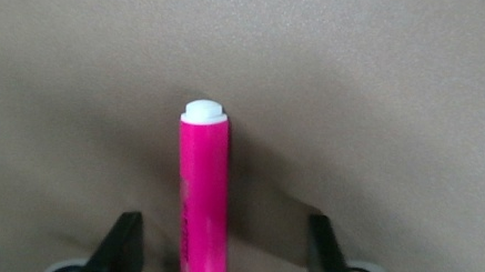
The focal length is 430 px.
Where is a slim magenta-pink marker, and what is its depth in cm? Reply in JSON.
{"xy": [204, 122], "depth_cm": 13.4}
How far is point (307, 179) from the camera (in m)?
0.150
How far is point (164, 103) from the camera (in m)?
0.149
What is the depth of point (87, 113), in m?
0.149
